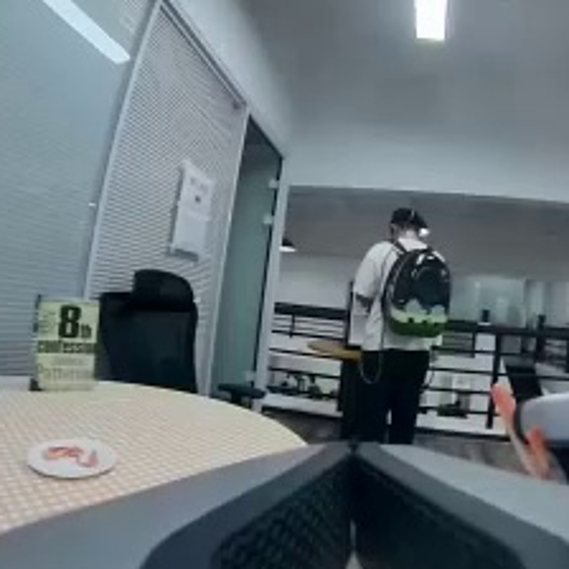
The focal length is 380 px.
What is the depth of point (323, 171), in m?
3.40
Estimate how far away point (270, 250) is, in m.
3.33
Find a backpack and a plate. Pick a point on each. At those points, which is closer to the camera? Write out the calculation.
Backpack: at (420, 278), depth ≈ 191.7 cm
Plate: at (64, 458), depth ≈ 52.5 cm
Compare the depths: 52.5 < 191.7
Answer: plate
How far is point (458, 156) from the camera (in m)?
3.20
